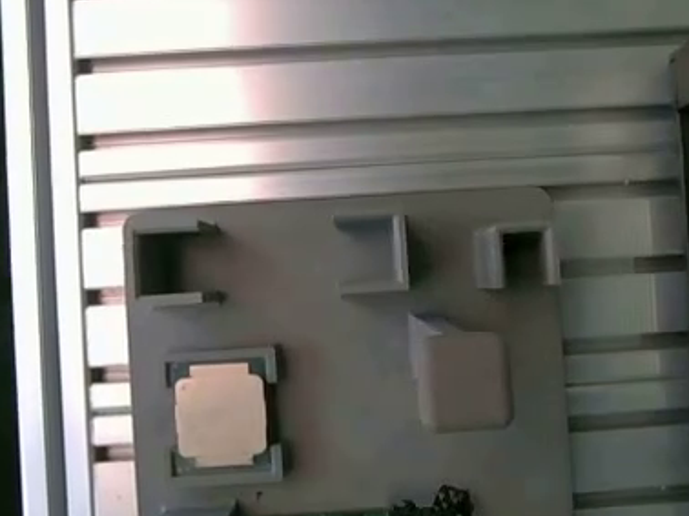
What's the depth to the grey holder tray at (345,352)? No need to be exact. Around 37 cm.
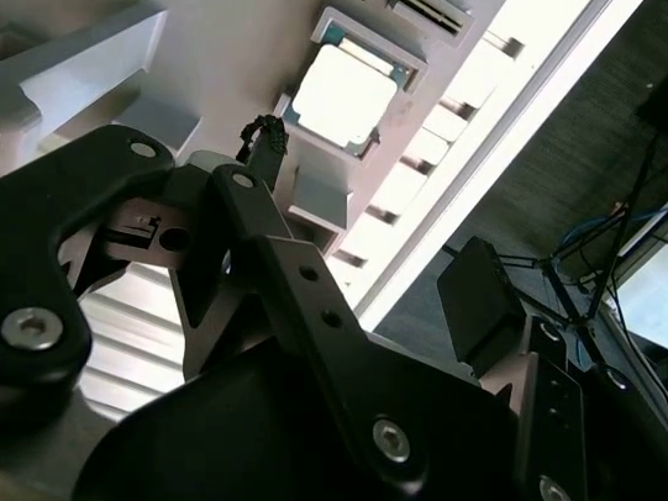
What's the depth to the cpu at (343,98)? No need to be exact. Around 24 cm.
